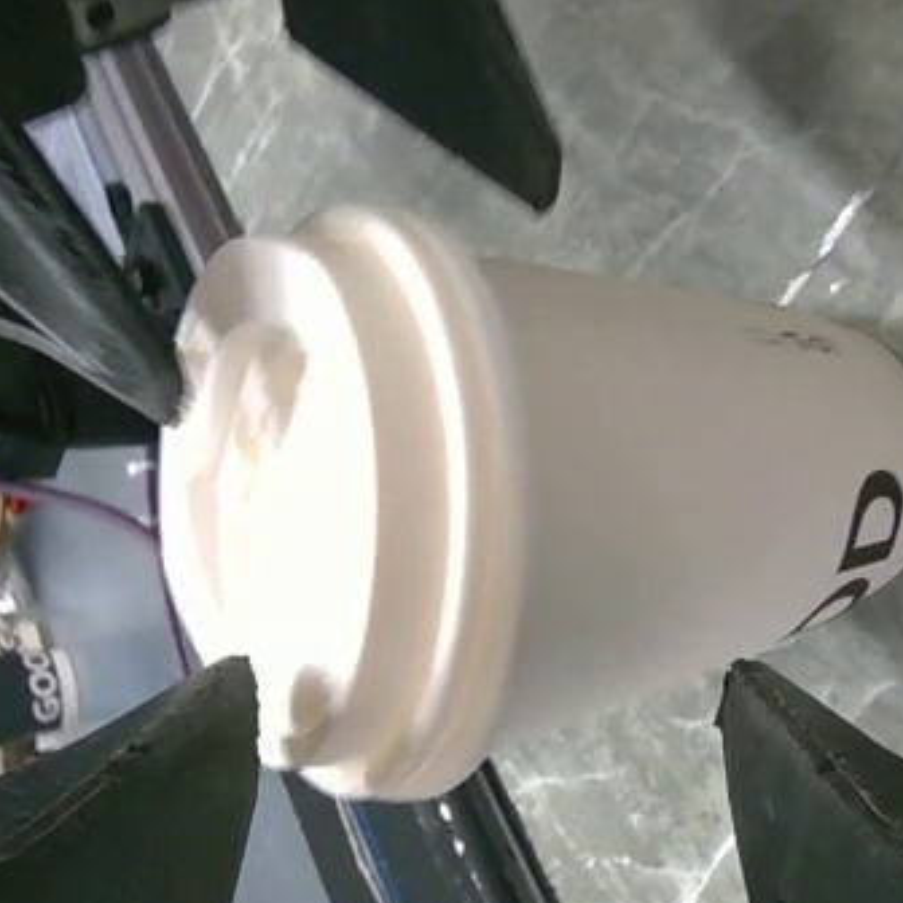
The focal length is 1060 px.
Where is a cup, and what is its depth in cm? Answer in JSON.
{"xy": [589, 557], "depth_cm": 13.8}
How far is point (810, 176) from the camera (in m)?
0.221
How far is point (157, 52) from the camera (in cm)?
53.3
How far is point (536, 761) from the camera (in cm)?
32.7
